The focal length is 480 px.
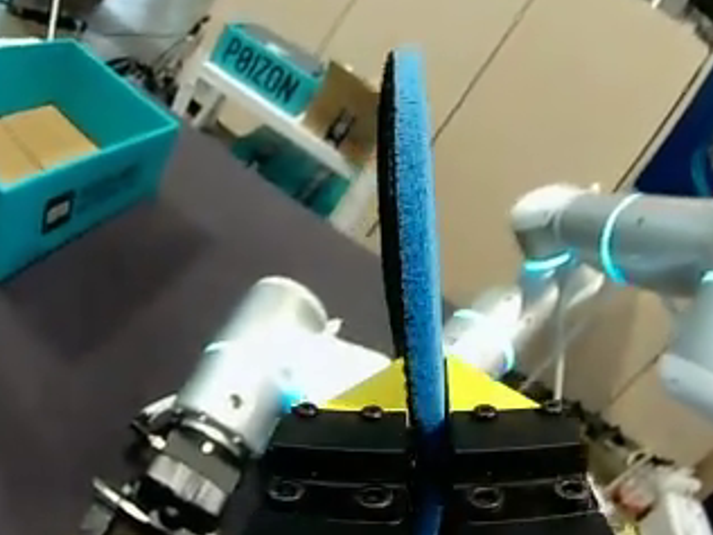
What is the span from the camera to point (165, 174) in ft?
2.753

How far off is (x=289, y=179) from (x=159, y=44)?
2.481 meters

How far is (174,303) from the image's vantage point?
2.091 ft

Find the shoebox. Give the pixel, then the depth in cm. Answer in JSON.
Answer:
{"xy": [41, 215], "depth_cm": 48.5}

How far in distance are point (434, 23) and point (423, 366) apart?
225.0 centimetres

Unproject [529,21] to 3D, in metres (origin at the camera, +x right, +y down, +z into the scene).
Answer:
(0.748, -1.075, 1.799)

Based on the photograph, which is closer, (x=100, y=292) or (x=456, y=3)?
(x=100, y=292)

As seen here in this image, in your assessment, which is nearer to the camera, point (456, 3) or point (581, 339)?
point (456, 3)

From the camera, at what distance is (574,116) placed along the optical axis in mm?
1823

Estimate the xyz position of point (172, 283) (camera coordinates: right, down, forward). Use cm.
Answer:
(-26.8, 3.1, 66.2)

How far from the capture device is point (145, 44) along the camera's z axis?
10.505ft

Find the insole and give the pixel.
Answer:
[409, 211]

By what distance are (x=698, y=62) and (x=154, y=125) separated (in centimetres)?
201.8

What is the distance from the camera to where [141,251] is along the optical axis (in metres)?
0.665

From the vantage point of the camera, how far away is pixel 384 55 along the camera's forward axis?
2141 millimetres

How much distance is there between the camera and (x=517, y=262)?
2.110 meters

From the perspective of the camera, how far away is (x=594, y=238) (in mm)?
489

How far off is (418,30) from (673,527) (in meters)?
2.690

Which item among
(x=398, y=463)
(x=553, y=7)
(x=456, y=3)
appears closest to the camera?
(x=398, y=463)
